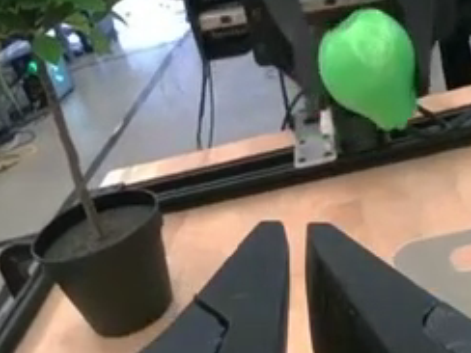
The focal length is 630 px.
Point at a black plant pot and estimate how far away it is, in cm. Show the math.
Position in the image: (110, 272)
Opposite edges: (62, 289), (161, 240)
Size in the image = √((161 - 62)² + (289 - 240)²) = 110 px
Physical size ≈ 9.3 cm
Depth = focal length · physical size / size in the image = 630 · 9.3 / 110 = 53.3 cm
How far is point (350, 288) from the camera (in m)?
0.08
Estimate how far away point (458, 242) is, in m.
0.43
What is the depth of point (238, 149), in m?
0.87
